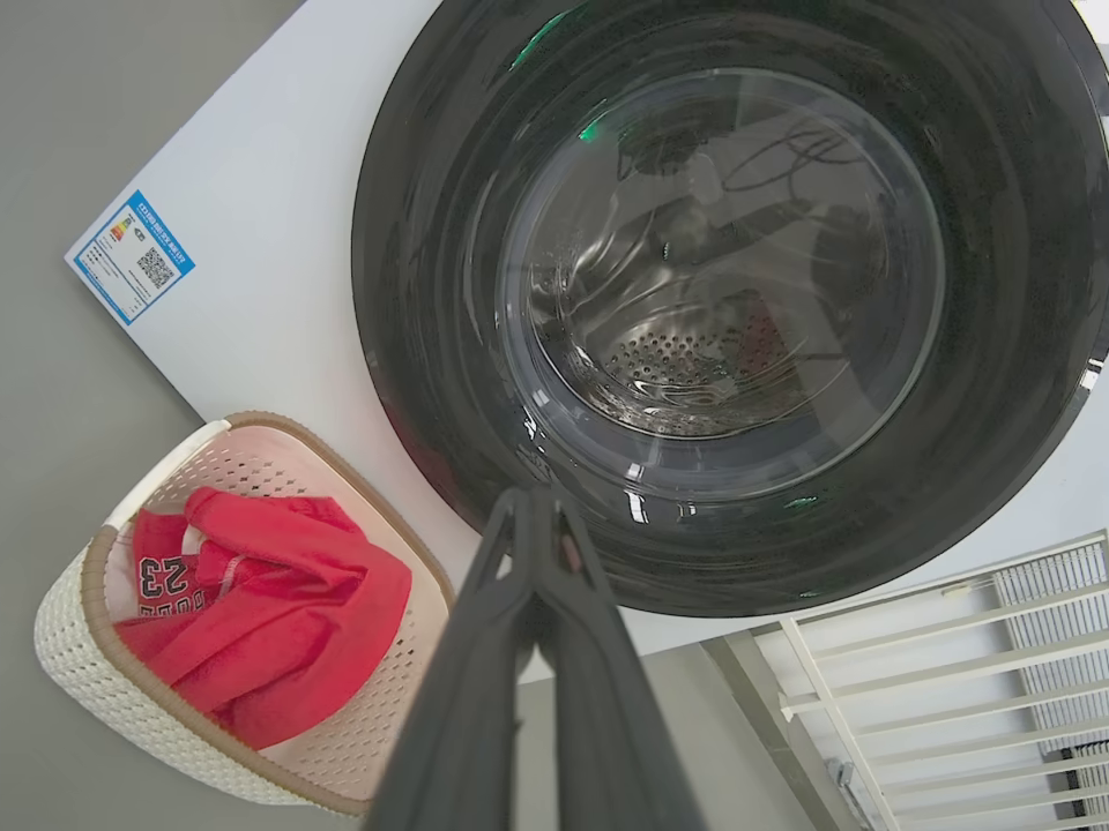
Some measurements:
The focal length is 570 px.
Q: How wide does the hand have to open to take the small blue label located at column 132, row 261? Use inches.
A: 2.6
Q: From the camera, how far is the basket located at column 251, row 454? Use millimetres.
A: 439
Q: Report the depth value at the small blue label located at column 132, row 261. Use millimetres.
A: 435
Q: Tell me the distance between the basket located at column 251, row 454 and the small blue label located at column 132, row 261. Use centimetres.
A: 17.9
